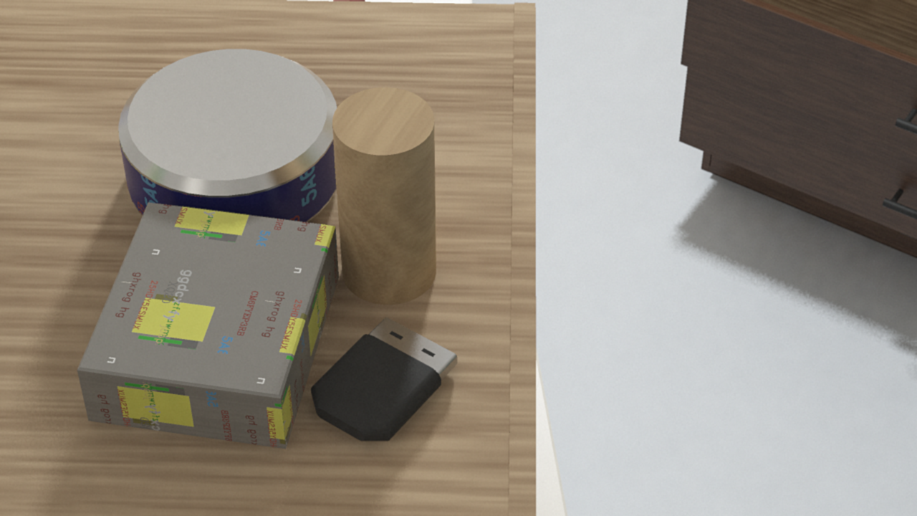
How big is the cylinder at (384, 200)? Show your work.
Actual span ≈ 8.3 cm
Opposite edges: (383, 87), (385, 304)
Span in the image = √((385 − 383)² + (304 − 87)²) = 217 px
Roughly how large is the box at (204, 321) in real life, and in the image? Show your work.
Actual span ≈ 7.7 cm
Opposite edges: (104, 308), (320, 338)
Span in the image = √((320 − 104)² + (338 − 308)²) = 218 px
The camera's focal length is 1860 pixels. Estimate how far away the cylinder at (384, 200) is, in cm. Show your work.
Distance = focal length × actual span ÷ span in the image = 1860 × 8.3 ÷ 217 = 71.1 cm
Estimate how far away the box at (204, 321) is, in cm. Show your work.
Distance = focal length × actual span ÷ span in the image = 1860 × 7.7 ÷ 218 = 65.7 cm
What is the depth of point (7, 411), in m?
0.661
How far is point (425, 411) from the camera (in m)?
0.661
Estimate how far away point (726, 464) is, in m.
2.382
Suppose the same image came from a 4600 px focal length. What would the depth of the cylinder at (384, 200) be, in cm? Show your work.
Distance = focal length × actual span ÷ span in the image = 4600 × 8.3 ÷ 217 = 175.9 cm
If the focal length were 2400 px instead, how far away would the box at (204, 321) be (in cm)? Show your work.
Distance = focal length × actual span ÷ span in the image = 2400 × 7.7 ÷ 218 = 84.8 cm
